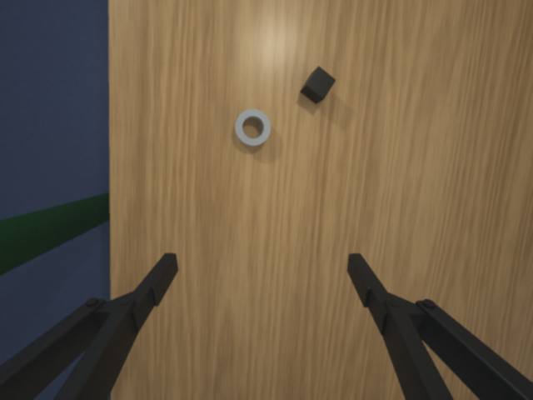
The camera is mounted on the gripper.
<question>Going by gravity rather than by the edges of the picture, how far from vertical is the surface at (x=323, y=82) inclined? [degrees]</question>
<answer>About 90 degrees.</answer>
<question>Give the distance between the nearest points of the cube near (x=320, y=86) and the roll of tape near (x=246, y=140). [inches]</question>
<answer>About 3 inches.</answer>
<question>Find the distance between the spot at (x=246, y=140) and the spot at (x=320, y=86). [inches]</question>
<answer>About 5 inches.</answer>
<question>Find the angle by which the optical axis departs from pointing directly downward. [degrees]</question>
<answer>About 13 degrees.</answer>
